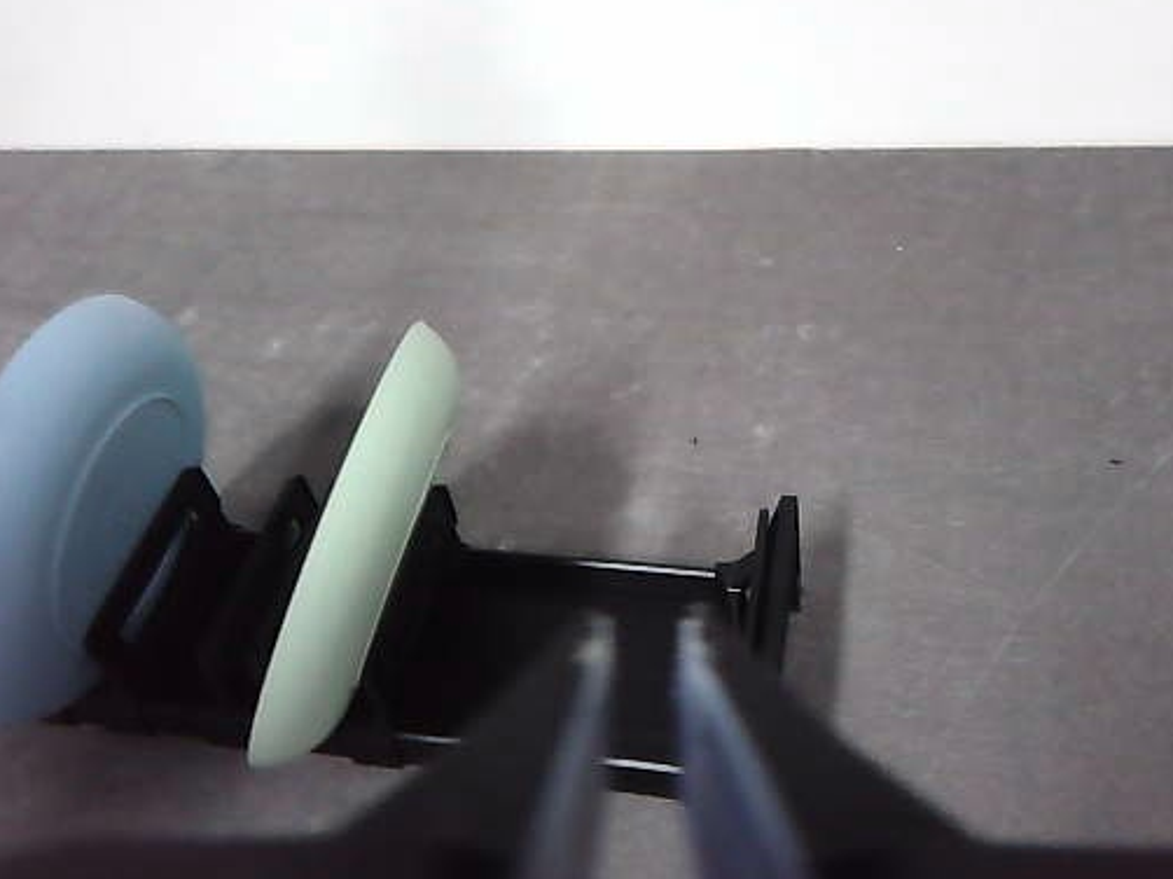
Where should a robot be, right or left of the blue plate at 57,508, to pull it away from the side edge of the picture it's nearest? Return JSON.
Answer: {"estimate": "right"}
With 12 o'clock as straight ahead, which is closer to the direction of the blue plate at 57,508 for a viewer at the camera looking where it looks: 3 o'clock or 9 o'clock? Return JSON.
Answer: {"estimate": "9 o'clock"}
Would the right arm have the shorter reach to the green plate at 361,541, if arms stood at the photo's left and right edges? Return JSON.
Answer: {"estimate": "no"}
